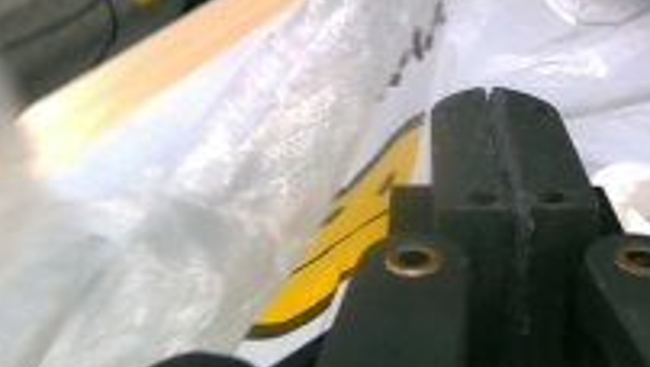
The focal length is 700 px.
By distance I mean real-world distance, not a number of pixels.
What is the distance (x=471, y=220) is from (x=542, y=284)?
0.035ft

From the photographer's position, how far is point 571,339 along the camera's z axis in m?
0.08

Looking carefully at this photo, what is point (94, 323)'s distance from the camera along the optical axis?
31.2 centimetres

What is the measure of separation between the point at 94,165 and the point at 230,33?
0.14 metres

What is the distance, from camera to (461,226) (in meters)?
0.08

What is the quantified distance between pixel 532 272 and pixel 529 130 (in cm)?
2.4

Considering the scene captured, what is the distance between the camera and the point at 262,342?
0.31m

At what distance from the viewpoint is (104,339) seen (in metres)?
0.31

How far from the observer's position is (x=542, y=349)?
7.9 cm

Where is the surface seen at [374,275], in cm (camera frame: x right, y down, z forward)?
(0.5, 0.9, 7.1)

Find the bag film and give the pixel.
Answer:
[271,136]

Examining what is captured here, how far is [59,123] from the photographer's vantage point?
0.43m

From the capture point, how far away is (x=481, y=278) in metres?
0.08

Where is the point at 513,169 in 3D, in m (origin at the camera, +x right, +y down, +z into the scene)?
(0.023, -0.002, 0.085)
